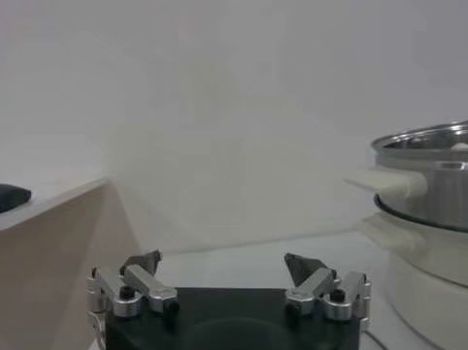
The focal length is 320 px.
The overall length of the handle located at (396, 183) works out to 7.7 cm.
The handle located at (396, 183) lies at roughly 31.6 cm from the camera.
